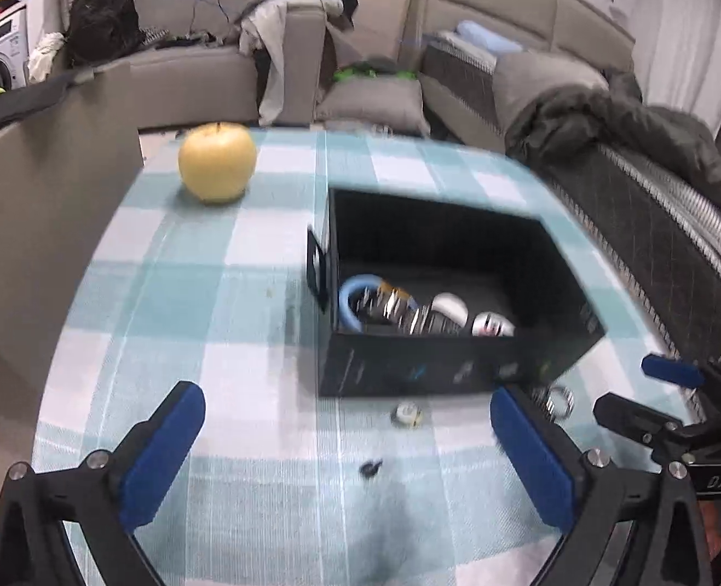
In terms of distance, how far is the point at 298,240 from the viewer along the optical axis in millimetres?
281

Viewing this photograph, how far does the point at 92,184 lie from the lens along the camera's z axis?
26.7 cm

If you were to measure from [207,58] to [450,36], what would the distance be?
112.6 centimetres

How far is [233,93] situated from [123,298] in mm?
1164

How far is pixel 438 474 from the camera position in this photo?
0.565 ft

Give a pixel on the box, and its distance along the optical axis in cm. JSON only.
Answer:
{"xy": [428, 369], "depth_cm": 17.4}

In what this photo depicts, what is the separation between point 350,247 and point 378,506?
180mm

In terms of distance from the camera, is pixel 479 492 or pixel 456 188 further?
pixel 456 188

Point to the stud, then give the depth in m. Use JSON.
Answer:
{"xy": [408, 413], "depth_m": 0.188}

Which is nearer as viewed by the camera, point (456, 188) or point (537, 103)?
point (456, 188)

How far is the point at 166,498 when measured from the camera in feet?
0.43

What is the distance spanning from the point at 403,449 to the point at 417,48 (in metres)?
1.87

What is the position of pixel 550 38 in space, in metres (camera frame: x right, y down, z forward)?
(1.198, -1.566, 1.380)

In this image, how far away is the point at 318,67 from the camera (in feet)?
3.50

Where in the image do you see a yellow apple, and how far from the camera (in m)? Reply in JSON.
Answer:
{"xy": [218, 161], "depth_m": 0.253}

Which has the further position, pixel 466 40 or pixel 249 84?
pixel 466 40

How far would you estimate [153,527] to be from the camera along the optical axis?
0.12m

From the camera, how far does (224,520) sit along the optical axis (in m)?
0.13

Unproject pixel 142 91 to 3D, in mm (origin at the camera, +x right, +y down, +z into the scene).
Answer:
(-831, -784, 926)

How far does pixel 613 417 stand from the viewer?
127 millimetres
